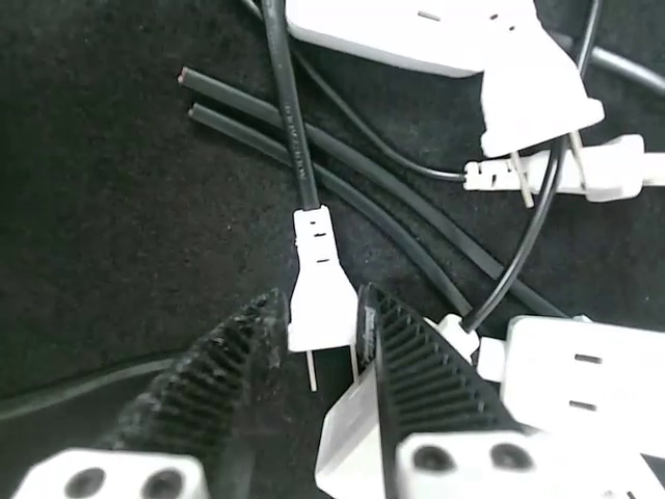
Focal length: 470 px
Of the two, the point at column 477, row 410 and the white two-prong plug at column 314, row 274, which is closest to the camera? the point at column 477, row 410
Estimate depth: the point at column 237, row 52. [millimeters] 119 mm
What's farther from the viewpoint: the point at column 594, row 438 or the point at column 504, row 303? the point at column 504, row 303
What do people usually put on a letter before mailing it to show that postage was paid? A postage stamp
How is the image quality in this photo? It is a bit soft and grainy, with some of the white parts overexposed.
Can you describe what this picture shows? A gripper with black ridged fingers is positioned around a white two-prong plug, with other white plugs, power strips or outlets and dark cables lying on a black surface.
